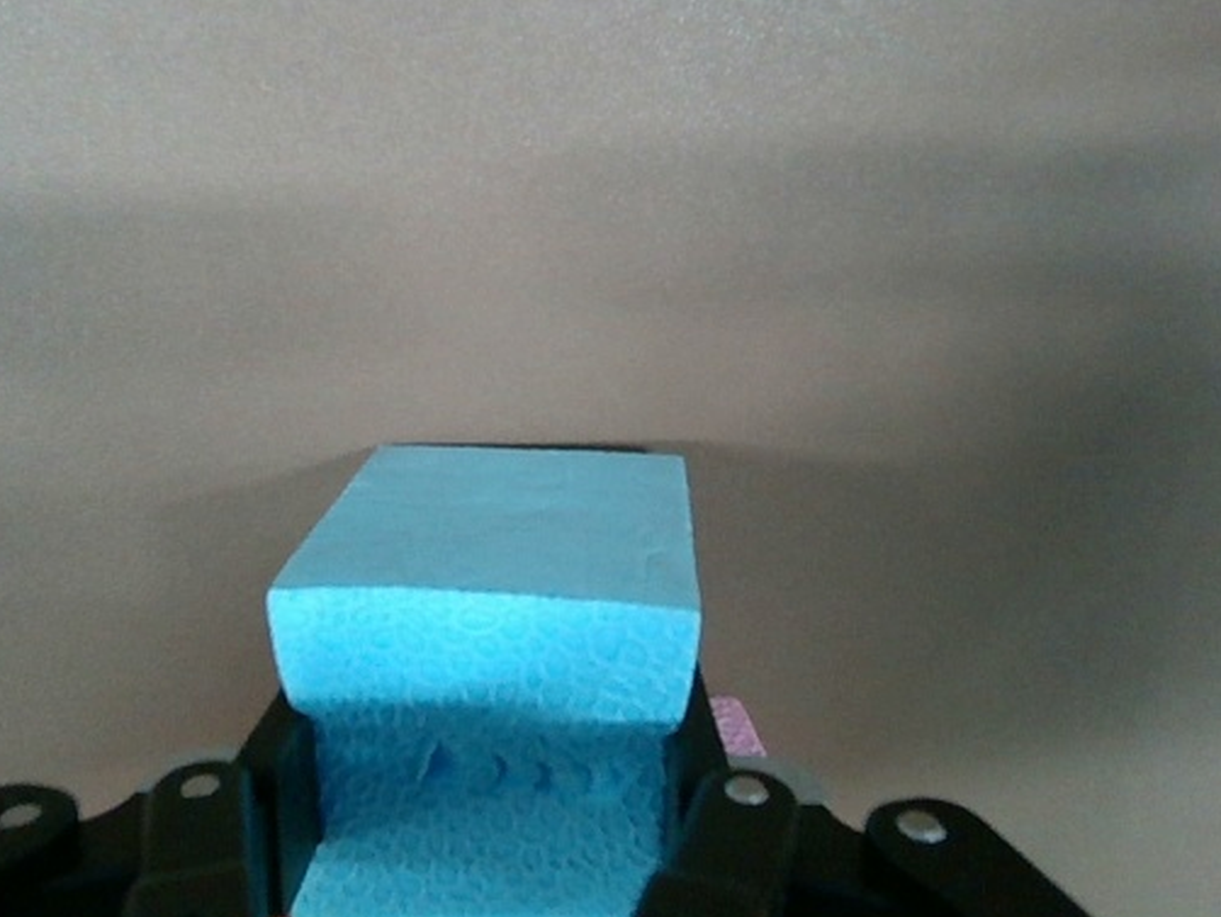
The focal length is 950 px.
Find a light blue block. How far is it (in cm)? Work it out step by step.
Location: (487, 611)
Endpoints: (288, 693), (684, 703)
Span in the image = sqrt((684 - 288)^2 + (703 - 693)^2) = 396 px
Real span: about 5.6 cm
Distance = focal length * real span / span in the image = 950 * 5.6 / 396 = 13.4 cm
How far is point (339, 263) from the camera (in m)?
0.174
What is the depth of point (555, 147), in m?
0.174
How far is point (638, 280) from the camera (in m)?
0.183
